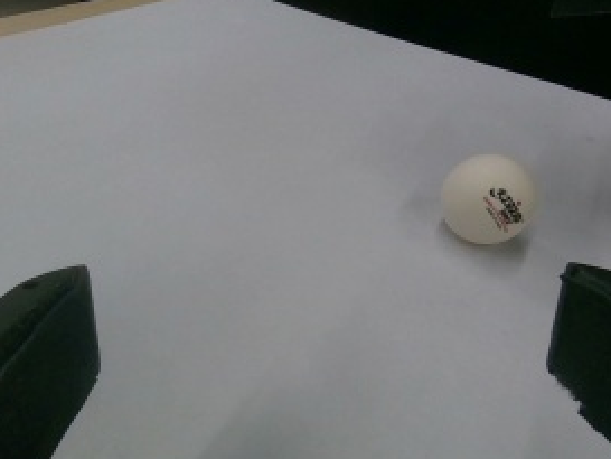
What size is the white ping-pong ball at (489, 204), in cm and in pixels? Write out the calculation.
Physical span ~ 3.8 cm
Endpoints: (489, 155), (489, 242)
Span in the image = 242 - 155 = 87 px
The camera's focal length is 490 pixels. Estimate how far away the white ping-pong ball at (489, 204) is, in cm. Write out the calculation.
Distance from the camera = focal length * physical span / span in the image = 490 * 3.8 / 87 = 21.4 cm
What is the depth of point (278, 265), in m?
0.204
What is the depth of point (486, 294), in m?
0.202
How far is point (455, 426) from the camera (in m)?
0.155
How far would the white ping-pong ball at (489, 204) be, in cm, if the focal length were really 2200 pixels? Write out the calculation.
Distance from the camera = focal length * physical span / span in the image = 2200 * 3.8 / 87 = 96.1 cm
